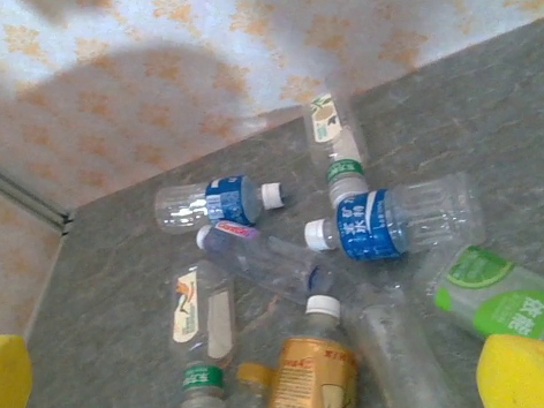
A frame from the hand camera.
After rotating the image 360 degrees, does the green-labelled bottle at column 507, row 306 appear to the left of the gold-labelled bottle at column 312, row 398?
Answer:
no
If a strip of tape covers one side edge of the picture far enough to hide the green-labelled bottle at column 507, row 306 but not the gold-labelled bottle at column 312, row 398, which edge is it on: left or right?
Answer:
right
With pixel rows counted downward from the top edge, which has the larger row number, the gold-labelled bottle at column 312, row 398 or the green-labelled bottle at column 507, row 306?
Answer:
the gold-labelled bottle
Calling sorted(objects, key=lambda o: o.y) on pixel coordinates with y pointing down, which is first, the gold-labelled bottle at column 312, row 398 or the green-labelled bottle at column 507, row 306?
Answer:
the green-labelled bottle
